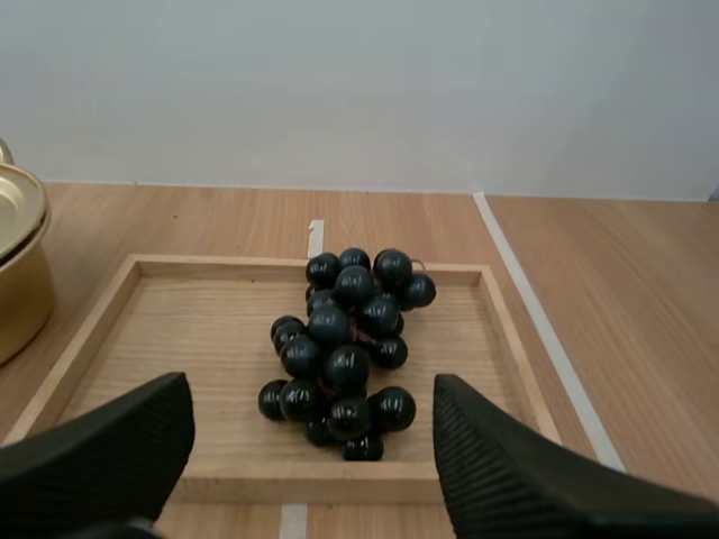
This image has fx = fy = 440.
Find the distance between the shallow wooden tray seen at [114, 304] and the camera. Give it in centimeters.
~27.5 centimeters
Please tell me the depth of the surface at [417, 501] as seen from the camera. Give it in centimeters.
~20.5 centimeters
Where along the depth axis is the surface at [442, 508], counting from the camera (centimeters)?
~20.6 centimeters
Estimate how far the shallow wooden tray seen at [114, 304] lies from the surface at [194, 335] in the physical scene. Give it in centimeters.
~5.6 centimeters
What distance separates the surface at [139, 26] from the camera (centimeters)?
~34.7 centimeters
I want to know how far the surface at [306, 228] is from the camera. Give it in centimeters.
~39.0 centimeters
How far apart, point to point, are the surface at [442, 508] and the surface at [102, 155] (centimeters)?
~42.3 centimeters
